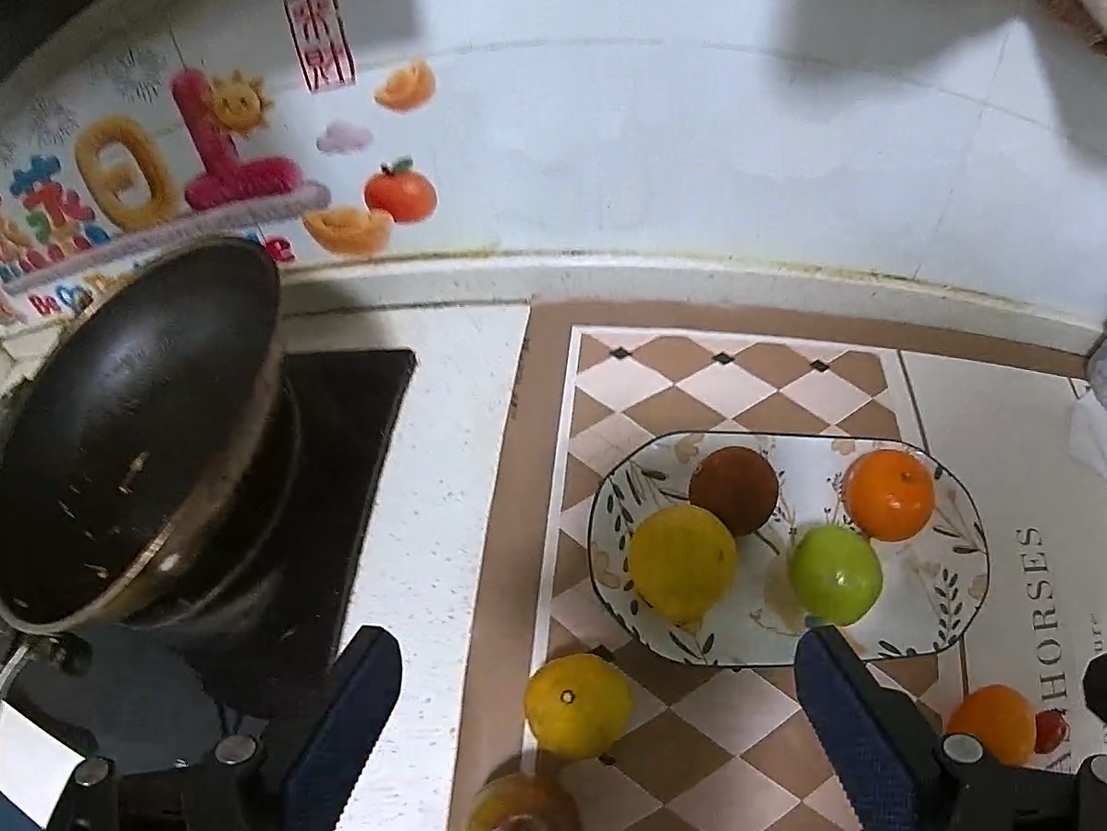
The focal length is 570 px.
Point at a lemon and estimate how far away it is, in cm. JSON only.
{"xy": [681, 553], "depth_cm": 30.0}
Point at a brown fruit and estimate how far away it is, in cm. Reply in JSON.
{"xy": [522, 829], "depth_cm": 23.9}
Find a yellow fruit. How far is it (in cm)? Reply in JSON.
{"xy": [578, 700], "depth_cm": 27.1}
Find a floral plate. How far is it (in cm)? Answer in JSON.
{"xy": [932, 595], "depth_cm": 33.4}
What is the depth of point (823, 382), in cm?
43.8
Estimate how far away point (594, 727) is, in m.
0.271
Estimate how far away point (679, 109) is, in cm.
33.3
